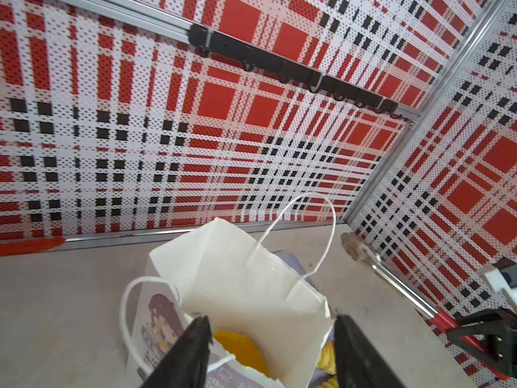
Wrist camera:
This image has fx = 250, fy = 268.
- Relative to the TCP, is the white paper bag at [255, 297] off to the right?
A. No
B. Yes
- A
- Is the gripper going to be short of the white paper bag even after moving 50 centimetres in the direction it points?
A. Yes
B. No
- B
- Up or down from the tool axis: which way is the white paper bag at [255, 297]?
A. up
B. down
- B
